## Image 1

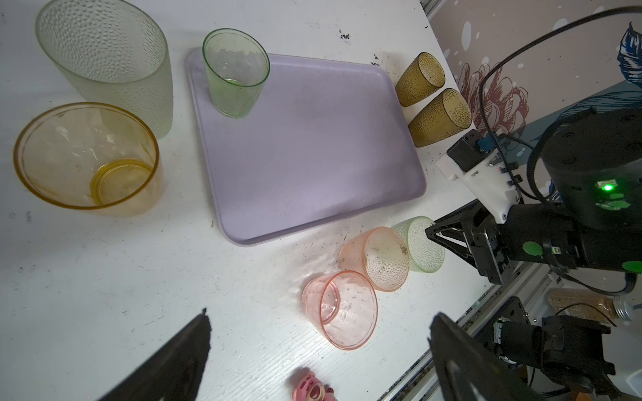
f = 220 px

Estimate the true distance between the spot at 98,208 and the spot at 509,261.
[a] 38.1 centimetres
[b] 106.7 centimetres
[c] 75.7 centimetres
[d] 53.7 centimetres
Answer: [a] 38.1 centimetres
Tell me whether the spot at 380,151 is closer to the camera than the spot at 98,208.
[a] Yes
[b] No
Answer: [b] No
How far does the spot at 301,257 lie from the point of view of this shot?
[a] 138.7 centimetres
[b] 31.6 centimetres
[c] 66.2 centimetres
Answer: [b] 31.6 centimetres
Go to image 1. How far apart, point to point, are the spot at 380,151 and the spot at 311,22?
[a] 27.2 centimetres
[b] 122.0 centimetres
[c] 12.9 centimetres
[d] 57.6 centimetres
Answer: [a] 27.2 centimetres
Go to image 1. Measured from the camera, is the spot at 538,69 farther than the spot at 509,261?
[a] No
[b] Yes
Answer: [b] Yes
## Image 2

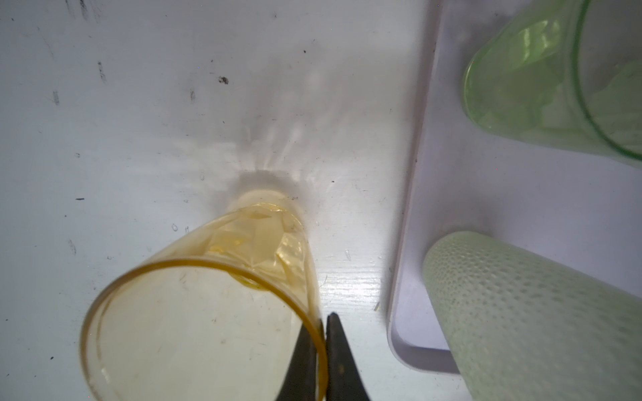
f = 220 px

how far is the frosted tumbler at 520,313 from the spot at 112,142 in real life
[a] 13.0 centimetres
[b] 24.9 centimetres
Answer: [b] 24.9 centimetres
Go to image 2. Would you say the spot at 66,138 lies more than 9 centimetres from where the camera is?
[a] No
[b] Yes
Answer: [b] Yes
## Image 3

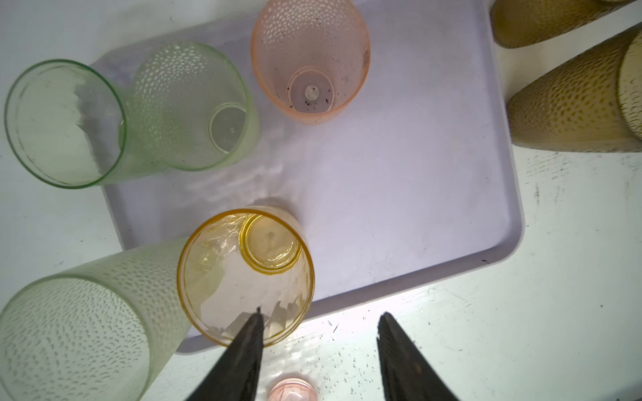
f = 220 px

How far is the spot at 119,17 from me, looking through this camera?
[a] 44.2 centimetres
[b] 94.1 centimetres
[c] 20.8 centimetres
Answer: [c] 20.8 centimetres
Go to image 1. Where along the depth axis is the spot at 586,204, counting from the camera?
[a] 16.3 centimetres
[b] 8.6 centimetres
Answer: [a] 16.3 centimetres
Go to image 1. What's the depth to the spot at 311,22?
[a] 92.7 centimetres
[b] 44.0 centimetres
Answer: [b] 44.0 centimetres
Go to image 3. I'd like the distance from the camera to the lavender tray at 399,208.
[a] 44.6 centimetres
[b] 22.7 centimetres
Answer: [b] 22.7 centimetres
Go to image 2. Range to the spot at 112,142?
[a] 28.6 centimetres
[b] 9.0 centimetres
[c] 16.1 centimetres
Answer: [c] 16.1 centimetres
